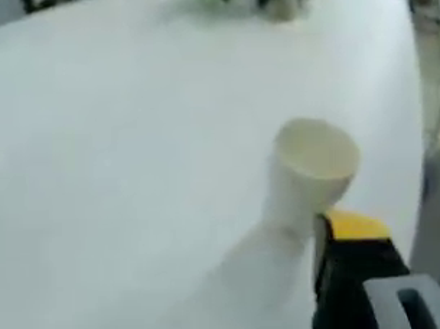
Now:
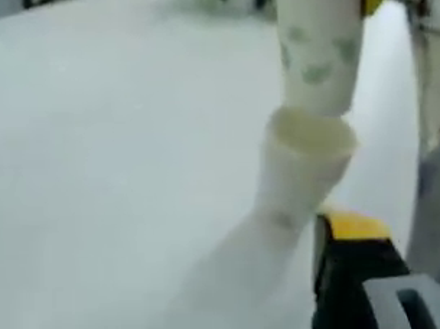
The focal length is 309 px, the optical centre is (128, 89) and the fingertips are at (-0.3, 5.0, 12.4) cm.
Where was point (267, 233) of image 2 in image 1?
[274, 245]
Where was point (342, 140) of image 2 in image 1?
[347, 156]
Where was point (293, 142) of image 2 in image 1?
[300, 159]
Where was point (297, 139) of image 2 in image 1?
[304, 157]
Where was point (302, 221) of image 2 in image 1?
[307, 233]
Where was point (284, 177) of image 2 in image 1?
[291, 193]
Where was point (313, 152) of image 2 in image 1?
[320, 170]
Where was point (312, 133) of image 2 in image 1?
[318, 151]
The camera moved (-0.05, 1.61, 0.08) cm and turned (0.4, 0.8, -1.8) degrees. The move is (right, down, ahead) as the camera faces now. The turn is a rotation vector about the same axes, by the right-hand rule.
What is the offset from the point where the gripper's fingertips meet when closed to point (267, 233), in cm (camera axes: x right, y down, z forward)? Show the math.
Match in image 1: (274, 245)
Lens distortion: too large to triangulate
Depth ≈ 23.6 cm
Right of the camera ≈ 12.5 cm
Down from the camera ≈ 12.9 cm
Offset = (right, down, depth) - fingertips = (12.5, 12.9, 23.6) - (-0.3, 5.0, 12.4) = (12.8, 7.9, 11.2) cm
Is that point where the fingertips would close? no
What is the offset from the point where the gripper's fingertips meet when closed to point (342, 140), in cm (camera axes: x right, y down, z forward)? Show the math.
Match in image 1: (347, 156)
Lens distortion: too large to triangulate
Depth ≈ 18.0 cm
Right of the camera ≈ 15.3 cm
Down from the camera ≈ 3.6 cm
Offset = (right, down, depth) - fingertips = (15.3, 3.6, 18.0) - (-0.3, 5.0, 12.4) = (15.6, -1.4, 5.6) cm
Is that point where the fingertips would close? no
